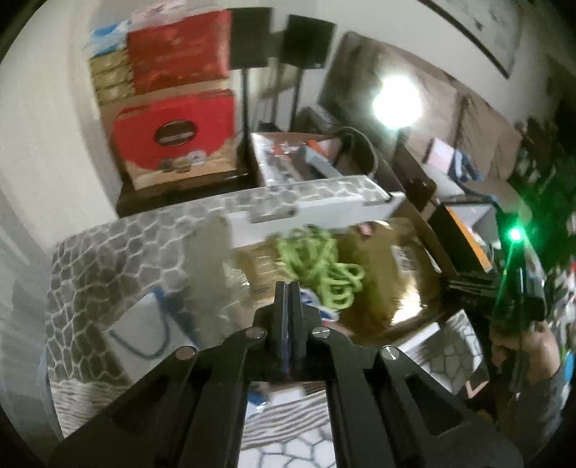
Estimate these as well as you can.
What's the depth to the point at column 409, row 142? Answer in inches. 31.5
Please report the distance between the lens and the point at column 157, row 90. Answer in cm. 43.9
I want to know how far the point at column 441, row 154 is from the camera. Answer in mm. 788
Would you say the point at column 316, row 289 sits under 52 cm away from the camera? Yes.
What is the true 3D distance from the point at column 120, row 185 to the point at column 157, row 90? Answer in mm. 327
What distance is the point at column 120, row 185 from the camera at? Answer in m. 0.569
